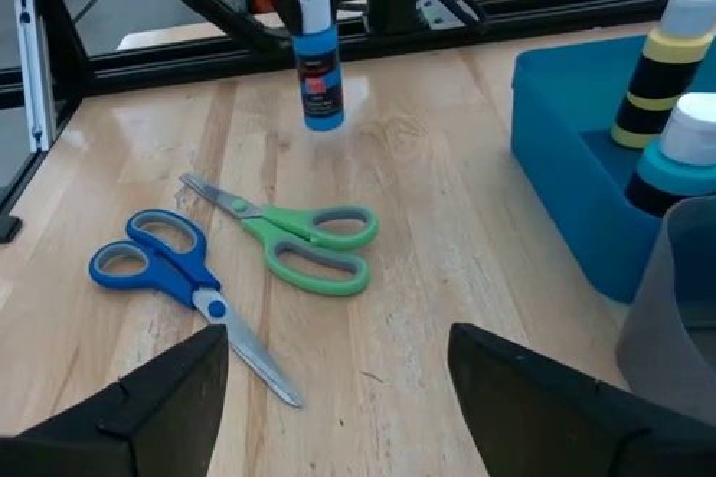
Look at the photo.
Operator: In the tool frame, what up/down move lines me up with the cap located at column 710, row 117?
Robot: 4.4 centimetres up
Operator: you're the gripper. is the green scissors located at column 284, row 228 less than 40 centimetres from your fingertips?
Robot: Yes
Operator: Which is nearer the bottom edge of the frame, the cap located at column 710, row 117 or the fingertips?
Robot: The fingertips
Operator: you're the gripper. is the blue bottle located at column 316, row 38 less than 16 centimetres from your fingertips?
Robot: No
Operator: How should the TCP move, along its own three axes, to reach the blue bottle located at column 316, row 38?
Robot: 0.7 centimetres right, 8.9 centimetres up, 27.7 centimetres forward
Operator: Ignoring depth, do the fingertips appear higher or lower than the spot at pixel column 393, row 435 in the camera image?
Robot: Higher
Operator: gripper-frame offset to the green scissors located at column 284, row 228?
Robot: 1.5 centimetres left, 3.5 centimetres down, 21.1 centimetres forward
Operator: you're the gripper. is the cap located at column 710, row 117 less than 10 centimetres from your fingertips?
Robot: No
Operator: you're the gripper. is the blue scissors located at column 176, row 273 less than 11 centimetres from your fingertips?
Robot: No
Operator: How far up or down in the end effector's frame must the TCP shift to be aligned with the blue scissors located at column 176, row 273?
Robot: 6.0 centimetres down
